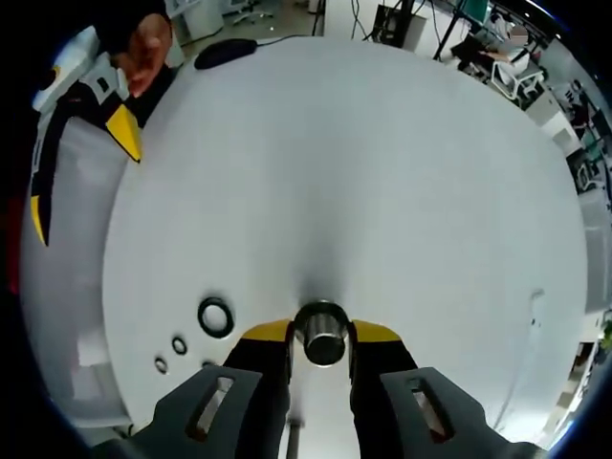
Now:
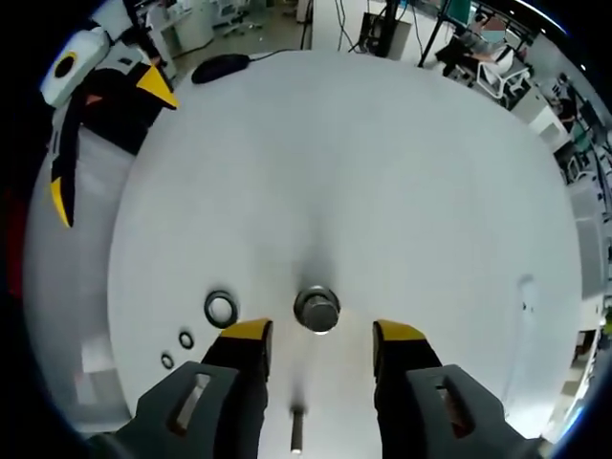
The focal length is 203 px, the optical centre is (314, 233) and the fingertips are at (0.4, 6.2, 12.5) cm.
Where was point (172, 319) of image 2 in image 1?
[165, 324]
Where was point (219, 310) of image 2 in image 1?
[214, 318]
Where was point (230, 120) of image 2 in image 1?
[234, 107]
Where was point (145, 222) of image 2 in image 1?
[141, 219]
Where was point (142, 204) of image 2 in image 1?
[138, 199]
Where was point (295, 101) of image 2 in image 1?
[305, 89]
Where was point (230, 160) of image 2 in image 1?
[232, 152]
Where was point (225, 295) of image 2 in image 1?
[220, 302]
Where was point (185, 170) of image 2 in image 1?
[183, 163]
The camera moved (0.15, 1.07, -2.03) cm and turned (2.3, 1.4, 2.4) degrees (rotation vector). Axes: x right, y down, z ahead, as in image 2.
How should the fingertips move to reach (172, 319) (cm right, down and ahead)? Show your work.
Same point in image 1: (165, 324)
Lens distortion: too large to triangulate
Depth by eye ≈ 15.5 cm
Right of the camera ≈ -14.3 cm
Down from the camera ≈ 8.7 cm
Offset = (right, down, depth) − fingertips = (-14.3, 8.7, 15.5) − (0.4, 6.2, 12.5) = (-14.7, 2.5, 3.0) cm
Would the fingertips close on that exact spot? no
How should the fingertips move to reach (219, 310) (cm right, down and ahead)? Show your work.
Same point in image 1: (214, 318)
Lens distortion: too large to triangulate
Depth by eye ≈ 16.1 cm
Right of the camera ≈ -8.6 cm
Down from the camera ≈ 7.0 cm
Offset = (right, down, depth) − fingertips = (-8.6, 7.0, 16.1) − (0.4, 6.2, 12.5) = (-9.0, 0.8, 3.6) cm
Would the fingertips close on that exact spot? no
